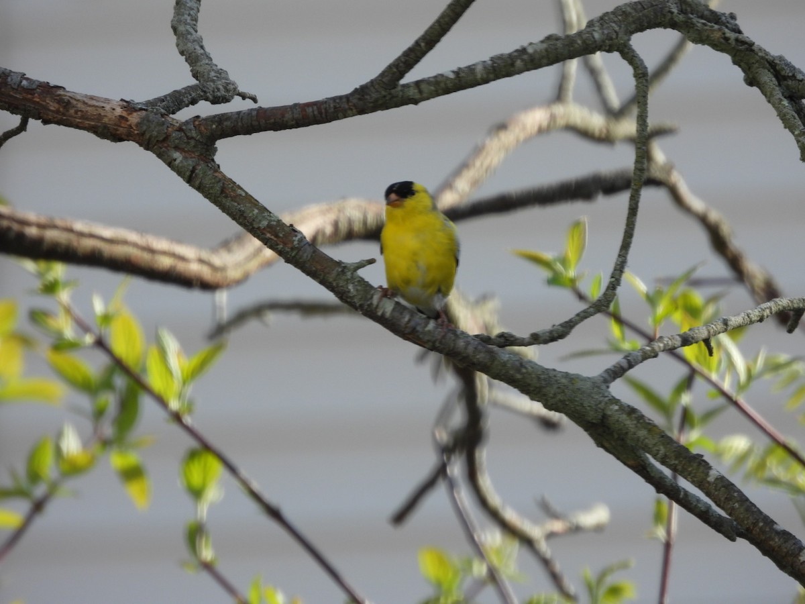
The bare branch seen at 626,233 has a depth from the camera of 29.5in.
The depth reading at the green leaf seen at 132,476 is 41.4in.
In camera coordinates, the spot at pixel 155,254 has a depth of 36.6in.
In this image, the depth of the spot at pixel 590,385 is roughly 29.2in.
